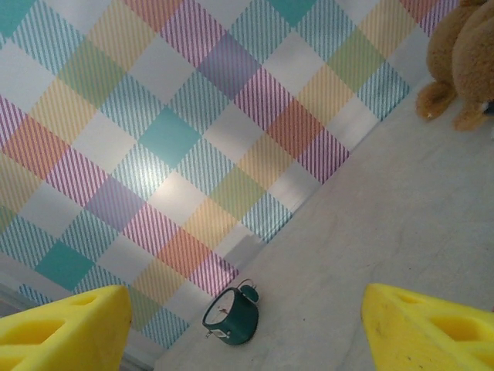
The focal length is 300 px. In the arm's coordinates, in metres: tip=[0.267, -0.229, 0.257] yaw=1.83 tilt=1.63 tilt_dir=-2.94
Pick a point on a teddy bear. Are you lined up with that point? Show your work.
Teddy bear: pixel (460, 50)
Going straight down, the gripper lands: below the picture
Gap right in the picture ~ 0.242 m
Gap up in the picture ~ 0.316 m
Picture right, in the arm's axes = (cos(yaw), sin(yaw)) = (cos(1.83), sin(1.83)) = (-0.256, 0.967)
Picture up, in the arm's axes = (-sin(yaw), cos(yaw)) = (-0.967, -0.256)
Move = gap right * picture right + gap up * picture up = 0.242 * (-0.256, 0.967) + 0.316 * (-0.967, -0.256) = (-0.368, 0.153) m
Goal = tip + move = (0.267, -0.229) + (-0.368, 0.153) = (-0.101, -0.076) m
Length of the move = sqrt((-0.368)**2 + 0.153**2) = 0.399 m
Lined up (within 0.02 m)? 0.399 >= 0.02, so no
